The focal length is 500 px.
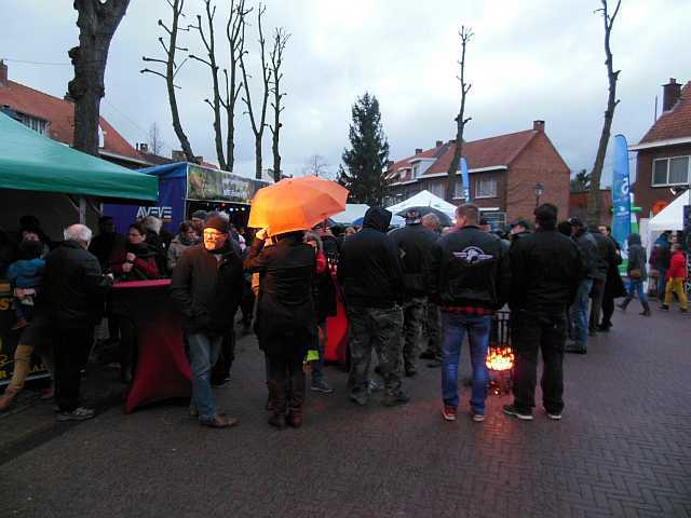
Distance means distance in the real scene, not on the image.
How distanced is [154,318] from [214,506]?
6.86 ft

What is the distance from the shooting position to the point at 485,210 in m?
38.3

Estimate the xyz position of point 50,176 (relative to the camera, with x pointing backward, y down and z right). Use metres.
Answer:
(-5.45, -0.90, -3.23)

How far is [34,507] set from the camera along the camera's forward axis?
10.3ft

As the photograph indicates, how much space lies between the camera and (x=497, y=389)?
5422 mm

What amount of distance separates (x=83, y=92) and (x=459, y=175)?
36970 mm

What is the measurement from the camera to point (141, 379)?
4.71 metres

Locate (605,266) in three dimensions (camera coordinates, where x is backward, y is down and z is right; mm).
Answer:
(-8227, 116, 4292)

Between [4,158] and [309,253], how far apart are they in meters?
3.47

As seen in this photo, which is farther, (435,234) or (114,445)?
(435,234)

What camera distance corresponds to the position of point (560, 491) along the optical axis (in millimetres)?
3396

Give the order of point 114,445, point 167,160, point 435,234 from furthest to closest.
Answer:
1. point 167,160
2. point 435,234
3. point 114,445

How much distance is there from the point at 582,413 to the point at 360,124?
112 feet

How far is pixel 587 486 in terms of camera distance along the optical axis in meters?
3.47

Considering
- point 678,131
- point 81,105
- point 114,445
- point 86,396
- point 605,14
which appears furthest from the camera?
point 678,131

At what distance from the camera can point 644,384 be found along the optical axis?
5.88 meters

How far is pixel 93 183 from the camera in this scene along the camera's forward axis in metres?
5.91

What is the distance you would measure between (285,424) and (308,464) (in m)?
0.78

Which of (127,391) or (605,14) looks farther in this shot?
(605,14)

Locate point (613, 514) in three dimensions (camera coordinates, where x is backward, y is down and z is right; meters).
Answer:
(-3.14, 1.61, 1.69)

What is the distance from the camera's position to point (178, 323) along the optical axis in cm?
485

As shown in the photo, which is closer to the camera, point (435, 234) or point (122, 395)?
point (122, 395)

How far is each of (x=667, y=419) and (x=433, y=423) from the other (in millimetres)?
2286
